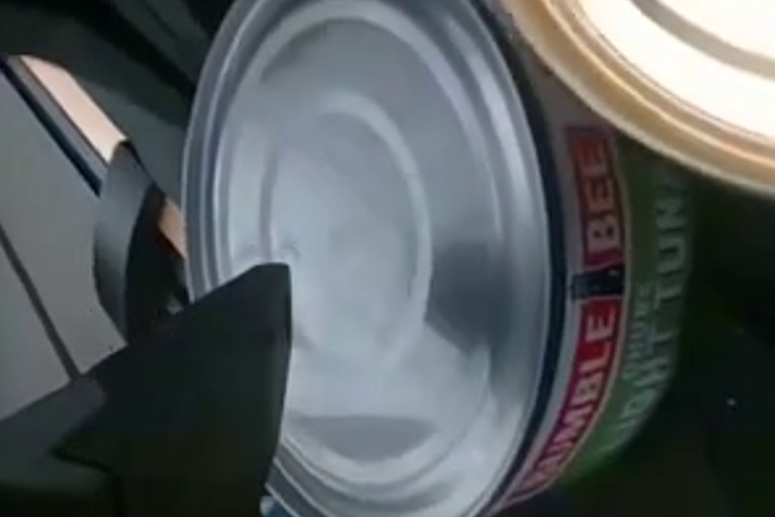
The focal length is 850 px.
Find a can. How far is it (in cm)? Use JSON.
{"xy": [403, 166], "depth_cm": 10.9}
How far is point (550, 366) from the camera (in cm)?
9.5
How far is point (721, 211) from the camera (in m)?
0.115
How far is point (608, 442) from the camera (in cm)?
11.0
